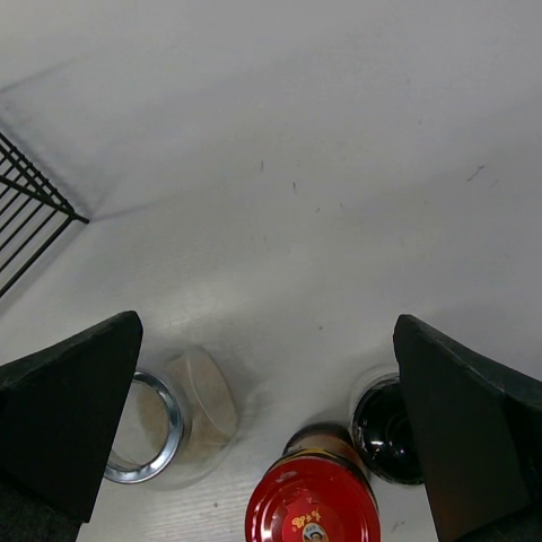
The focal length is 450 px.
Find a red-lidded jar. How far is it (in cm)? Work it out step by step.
Pixel: (313, 497)
Opposite edges: (260, 482), (367, 482)
Span in pixels = 367 - 260 = 107 px
True span ~ 5.3 cm
Depth = focal length * true span / span in pixels = 450 * 5.3 / 107 = 22.3 cm
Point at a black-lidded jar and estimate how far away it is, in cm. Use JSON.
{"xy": [381, 431], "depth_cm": 23.4}
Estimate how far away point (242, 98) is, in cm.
40.2
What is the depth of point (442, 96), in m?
0.375
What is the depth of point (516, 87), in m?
0.368
